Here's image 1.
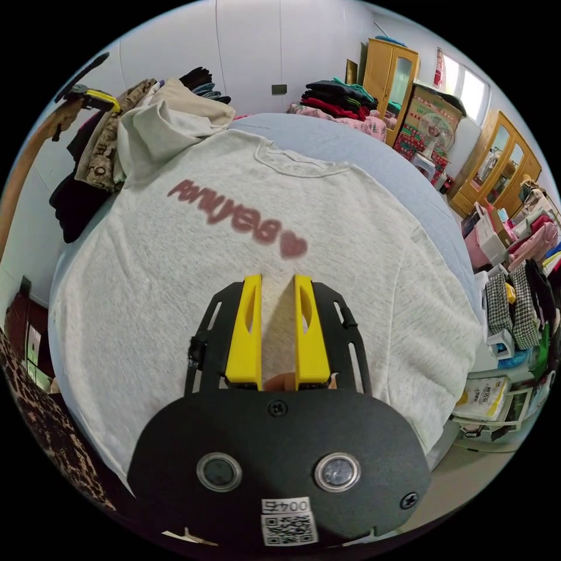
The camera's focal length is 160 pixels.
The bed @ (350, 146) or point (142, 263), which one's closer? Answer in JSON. {"estimate": "point (142, 263)"}
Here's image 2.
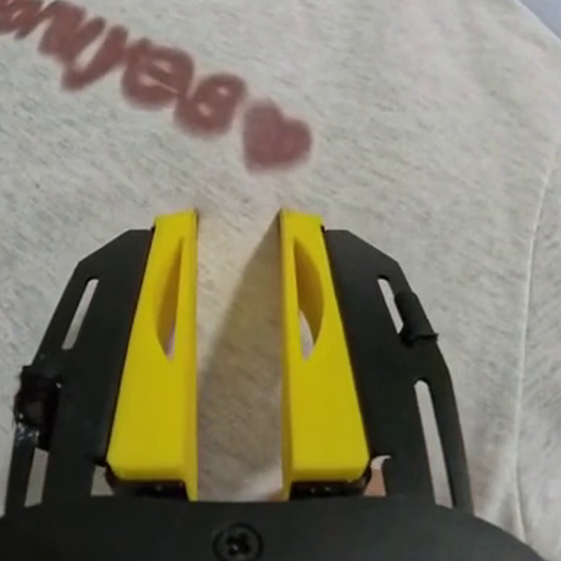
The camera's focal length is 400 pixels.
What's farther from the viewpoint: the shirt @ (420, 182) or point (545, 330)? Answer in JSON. {"estimate": "shirt @ (420, 182)"}
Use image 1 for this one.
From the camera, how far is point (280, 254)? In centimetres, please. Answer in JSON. {"estimate_cm": 26.0}
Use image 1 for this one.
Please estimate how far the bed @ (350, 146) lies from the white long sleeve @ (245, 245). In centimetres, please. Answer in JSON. {"estimate_cm": 60.7}
